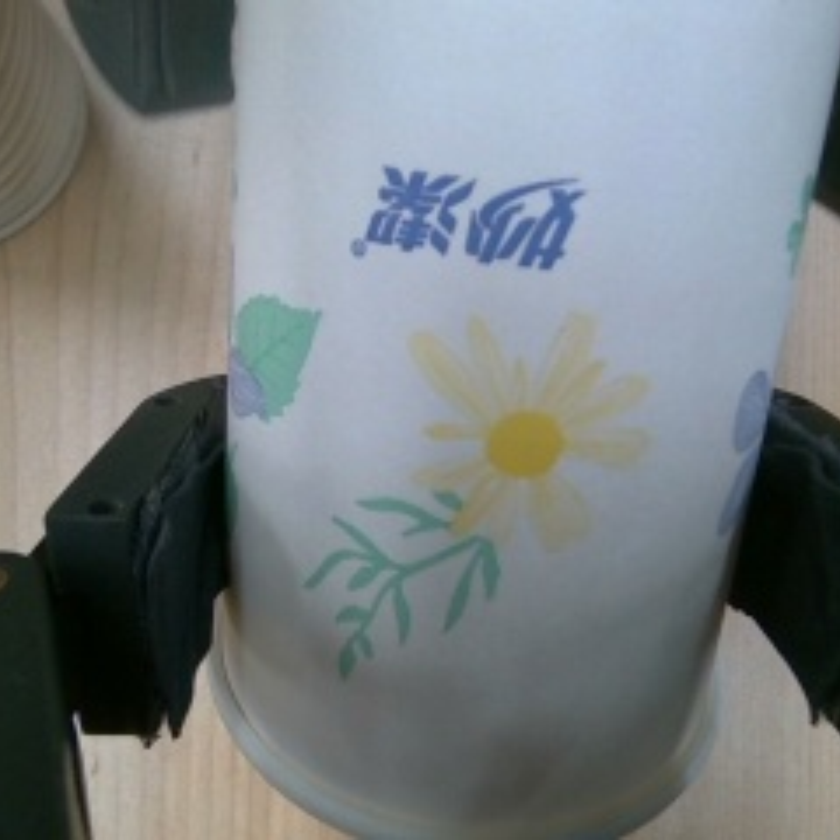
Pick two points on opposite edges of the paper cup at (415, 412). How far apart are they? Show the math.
Actual size ≈ 4.6 cm
Opposite edges: (228, 405), (760, 426)
Apparent size = sqrt((760 - 228)^2 + (426 - 405)^2) = 532 px
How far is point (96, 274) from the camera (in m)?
0.184
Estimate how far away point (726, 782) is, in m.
0.187
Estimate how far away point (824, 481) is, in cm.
7.0
